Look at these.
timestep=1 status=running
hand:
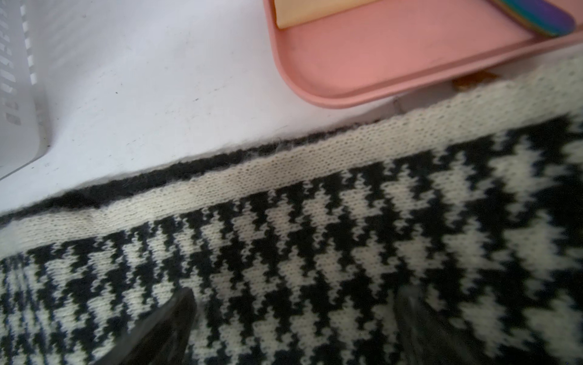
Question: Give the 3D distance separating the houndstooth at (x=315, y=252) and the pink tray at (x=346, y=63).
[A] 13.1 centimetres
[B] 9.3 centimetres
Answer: B

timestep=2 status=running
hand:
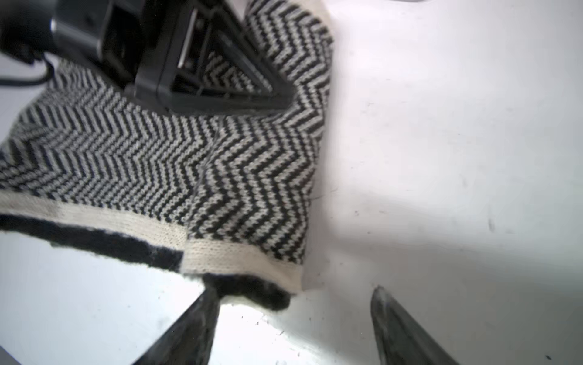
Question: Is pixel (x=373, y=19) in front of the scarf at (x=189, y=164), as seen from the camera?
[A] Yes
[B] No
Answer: B

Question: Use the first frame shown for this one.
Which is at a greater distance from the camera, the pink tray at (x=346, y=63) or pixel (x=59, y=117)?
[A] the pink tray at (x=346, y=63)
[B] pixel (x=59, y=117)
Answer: B

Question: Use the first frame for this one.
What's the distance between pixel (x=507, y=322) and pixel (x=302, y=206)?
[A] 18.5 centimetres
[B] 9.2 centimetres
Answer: B

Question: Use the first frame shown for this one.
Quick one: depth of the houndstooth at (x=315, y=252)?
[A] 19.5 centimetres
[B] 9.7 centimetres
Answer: B

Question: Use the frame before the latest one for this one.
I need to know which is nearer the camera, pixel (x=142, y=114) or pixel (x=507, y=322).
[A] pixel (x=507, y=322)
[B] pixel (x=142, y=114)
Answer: A

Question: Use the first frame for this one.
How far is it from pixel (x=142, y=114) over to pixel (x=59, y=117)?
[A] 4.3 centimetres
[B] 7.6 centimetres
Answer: B

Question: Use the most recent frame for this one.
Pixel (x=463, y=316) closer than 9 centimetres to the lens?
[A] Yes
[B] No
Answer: B

